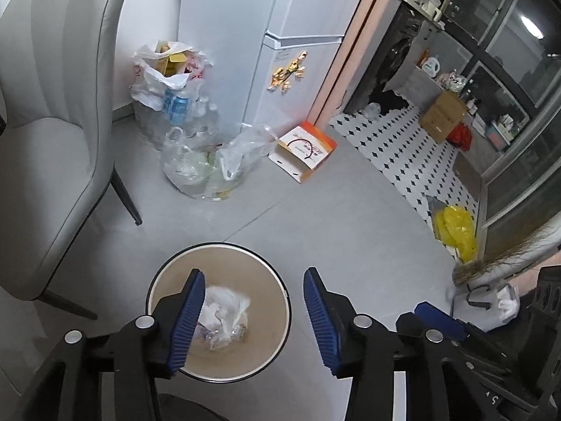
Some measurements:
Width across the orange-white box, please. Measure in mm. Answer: approximately 206 mm
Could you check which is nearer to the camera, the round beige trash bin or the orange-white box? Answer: the round beige trash bin
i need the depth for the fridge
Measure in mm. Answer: approximately 571 mm
